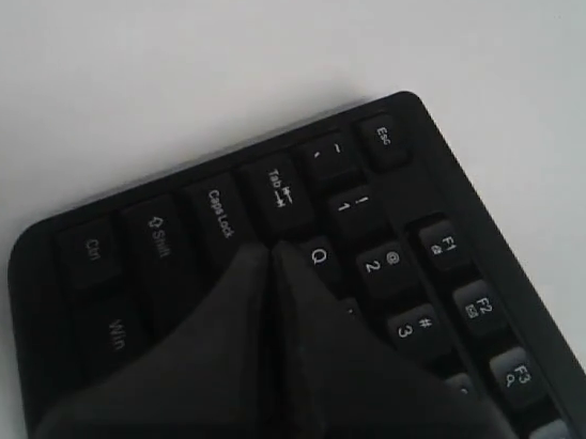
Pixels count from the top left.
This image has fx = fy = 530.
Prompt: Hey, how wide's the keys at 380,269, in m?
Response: 0.014 meters

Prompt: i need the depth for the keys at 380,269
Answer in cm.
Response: 15.1 centimeters

